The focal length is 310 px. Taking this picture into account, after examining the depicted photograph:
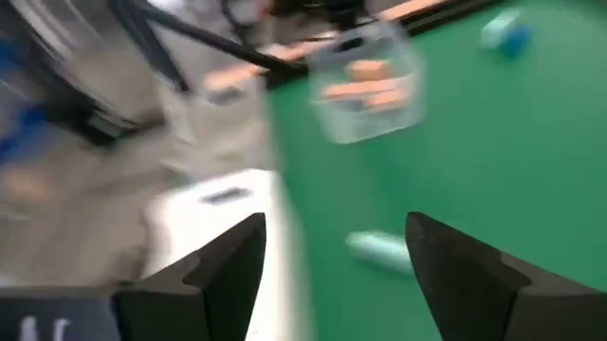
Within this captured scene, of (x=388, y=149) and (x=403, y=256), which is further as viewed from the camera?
(x=388, y=149)

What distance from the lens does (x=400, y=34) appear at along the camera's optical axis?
585 mm

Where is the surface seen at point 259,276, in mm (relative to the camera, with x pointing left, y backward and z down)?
(14, -93, 32)

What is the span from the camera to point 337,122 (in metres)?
0.407

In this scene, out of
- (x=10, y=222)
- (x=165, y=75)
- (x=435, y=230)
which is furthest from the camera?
(x=10, y=222)

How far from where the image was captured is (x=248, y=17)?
2388 millimetres

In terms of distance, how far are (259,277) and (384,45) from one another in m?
0.492

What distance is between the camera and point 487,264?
66 mm

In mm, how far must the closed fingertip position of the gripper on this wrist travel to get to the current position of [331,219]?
248

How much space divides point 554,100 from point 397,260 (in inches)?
11.01

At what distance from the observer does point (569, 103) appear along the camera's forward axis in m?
0.346

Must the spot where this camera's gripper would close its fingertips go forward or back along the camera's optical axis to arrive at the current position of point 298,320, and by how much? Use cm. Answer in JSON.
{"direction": "forward", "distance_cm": 17.4}

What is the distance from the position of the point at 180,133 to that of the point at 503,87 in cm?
50.7

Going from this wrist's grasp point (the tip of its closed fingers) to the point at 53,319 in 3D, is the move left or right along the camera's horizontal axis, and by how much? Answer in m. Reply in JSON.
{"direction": "left", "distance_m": 0.039}

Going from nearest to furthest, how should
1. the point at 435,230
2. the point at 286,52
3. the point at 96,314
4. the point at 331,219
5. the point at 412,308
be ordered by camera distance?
1. the point at 96,314
2. the point at 435,230
3. the point at 412,308
4. the point at 331,219
5. the point at 286,52

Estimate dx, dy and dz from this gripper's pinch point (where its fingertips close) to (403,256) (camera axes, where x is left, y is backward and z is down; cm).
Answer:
(-7.6, -15.9, 5.5)

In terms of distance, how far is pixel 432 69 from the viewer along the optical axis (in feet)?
1.582

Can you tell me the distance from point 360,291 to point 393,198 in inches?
4.35

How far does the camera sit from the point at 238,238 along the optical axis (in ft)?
0.266

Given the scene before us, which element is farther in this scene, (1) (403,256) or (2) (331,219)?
(2) (331,219)

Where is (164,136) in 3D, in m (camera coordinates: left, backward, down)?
(0.299, -0.650, -0.076)

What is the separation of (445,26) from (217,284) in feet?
2.091

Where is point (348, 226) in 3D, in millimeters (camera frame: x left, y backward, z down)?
(-48, -338, 60)

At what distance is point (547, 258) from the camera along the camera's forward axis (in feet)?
0.816

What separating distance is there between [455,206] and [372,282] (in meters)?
0.116

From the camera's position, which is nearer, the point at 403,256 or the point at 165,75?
the point at 403,256

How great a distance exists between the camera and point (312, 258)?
1.075 feet
